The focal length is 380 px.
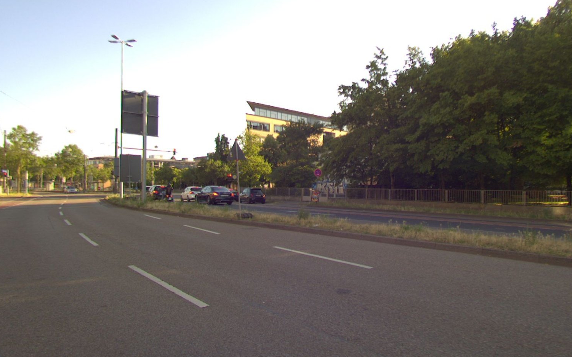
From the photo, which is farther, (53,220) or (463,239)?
(53,220)

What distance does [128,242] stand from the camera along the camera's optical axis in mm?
9891

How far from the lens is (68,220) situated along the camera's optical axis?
17.0 m

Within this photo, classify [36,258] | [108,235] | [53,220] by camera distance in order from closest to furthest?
1. [36,258]
2. [108,235]
3. [53,220]

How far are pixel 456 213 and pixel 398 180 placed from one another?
13522mm

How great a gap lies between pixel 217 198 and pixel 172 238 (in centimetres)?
1945

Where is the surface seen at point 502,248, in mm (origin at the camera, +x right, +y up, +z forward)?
(4302, -1357, 7342)

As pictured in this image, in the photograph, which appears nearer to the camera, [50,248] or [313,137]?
[50,248]

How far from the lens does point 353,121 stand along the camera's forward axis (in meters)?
28.5

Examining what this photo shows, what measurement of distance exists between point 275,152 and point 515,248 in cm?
5608

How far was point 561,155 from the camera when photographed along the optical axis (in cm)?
1775

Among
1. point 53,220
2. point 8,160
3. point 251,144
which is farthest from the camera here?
point 8,160

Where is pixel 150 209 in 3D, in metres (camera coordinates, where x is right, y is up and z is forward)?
(-7.16, -1.61, 20.53)

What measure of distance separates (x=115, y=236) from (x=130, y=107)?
1631cm

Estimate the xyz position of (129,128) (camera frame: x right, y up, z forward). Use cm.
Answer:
(-1016, 319, 2530)

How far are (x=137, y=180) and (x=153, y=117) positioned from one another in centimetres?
542

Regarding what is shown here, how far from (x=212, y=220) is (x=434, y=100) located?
18.9 m

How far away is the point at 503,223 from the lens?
1590cm

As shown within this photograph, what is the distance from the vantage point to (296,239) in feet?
32.3

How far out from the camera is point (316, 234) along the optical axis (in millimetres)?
10813

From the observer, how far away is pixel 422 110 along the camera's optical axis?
27.1 m

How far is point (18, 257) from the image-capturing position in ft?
26.1

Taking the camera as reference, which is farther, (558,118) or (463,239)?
(558,118)
